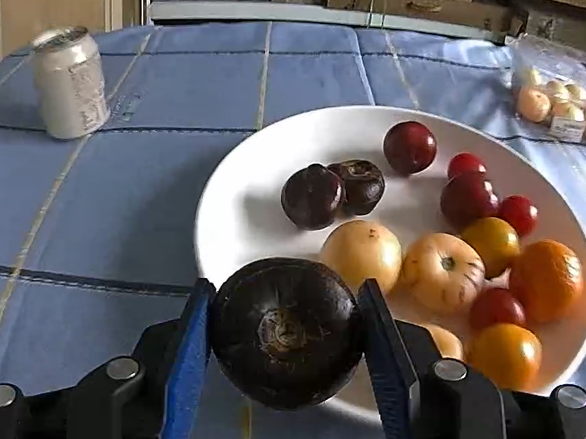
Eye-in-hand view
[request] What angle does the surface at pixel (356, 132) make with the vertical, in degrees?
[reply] 50
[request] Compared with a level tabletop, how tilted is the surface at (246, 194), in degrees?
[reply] 41
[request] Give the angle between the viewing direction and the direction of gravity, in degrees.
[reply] 43
